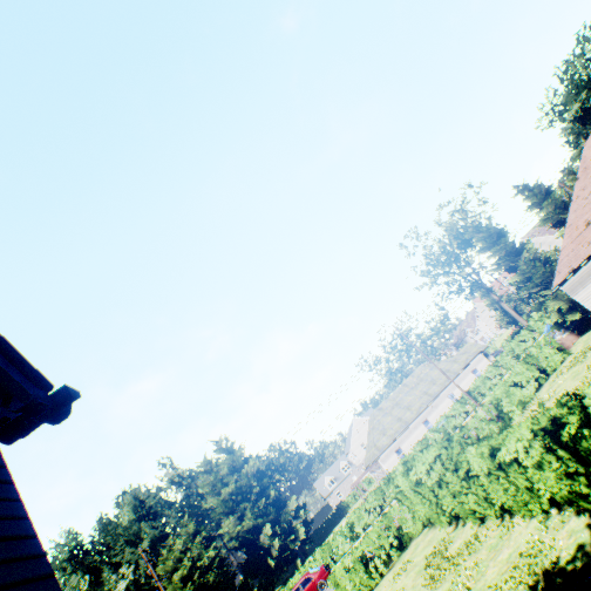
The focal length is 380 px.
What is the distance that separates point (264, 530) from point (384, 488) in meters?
34.6

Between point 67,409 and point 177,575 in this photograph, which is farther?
point 177,575

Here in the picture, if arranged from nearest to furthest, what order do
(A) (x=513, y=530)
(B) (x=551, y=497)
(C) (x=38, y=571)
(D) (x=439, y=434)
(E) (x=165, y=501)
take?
1. (C) (x=38, y=571)
2. (B) (x=551, y=497)
3. (A) (x=513, y=530)
4. (D) (x=439, y=434)
5. (E) (x=165, y=501)

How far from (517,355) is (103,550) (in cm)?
6590

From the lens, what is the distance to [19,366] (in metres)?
3.78

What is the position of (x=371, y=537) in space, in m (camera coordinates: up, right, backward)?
(-12.07, 3.84, -18.60)

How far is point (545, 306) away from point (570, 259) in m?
4.99

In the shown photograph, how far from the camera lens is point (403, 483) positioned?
1694cm

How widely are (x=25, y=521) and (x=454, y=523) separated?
56.8ft

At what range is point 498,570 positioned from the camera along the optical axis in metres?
9.77

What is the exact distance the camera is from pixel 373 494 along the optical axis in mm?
34412

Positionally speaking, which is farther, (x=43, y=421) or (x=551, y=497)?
(x=551, y=497)

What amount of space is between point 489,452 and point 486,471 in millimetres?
1172

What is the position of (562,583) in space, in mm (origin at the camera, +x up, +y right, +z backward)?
(-5902, 5489, -7358)

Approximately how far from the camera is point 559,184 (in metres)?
51.5

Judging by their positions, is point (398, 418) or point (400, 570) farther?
point (398, 418)

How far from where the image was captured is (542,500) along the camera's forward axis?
30.5ft

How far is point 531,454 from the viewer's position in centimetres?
873

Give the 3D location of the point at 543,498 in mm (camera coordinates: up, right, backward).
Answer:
(-5136, 6287, -9077)

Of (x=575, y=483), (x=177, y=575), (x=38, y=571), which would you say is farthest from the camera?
(x=177, y=575)

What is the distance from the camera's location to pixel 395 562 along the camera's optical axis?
1832 cm

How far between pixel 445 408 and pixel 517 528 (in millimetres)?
38727

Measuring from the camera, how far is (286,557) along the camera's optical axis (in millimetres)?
60391
